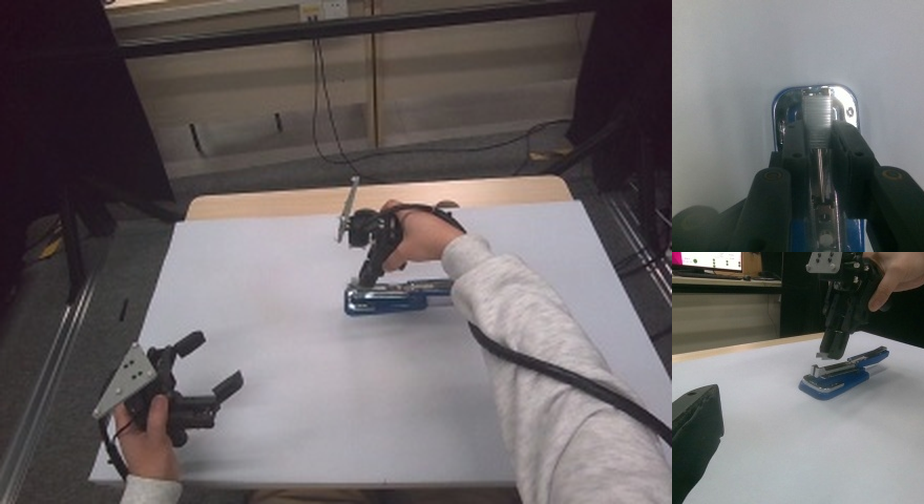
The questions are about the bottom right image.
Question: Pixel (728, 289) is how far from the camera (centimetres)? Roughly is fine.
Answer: around 138 cm

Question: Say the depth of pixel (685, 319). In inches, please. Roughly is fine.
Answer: around 55 in

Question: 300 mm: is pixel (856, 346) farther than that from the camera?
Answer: yes

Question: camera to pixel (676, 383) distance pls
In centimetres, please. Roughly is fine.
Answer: around 34 cm

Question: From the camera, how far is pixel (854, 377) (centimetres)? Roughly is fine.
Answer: around 38 cm

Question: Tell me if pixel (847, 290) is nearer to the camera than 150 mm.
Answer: no

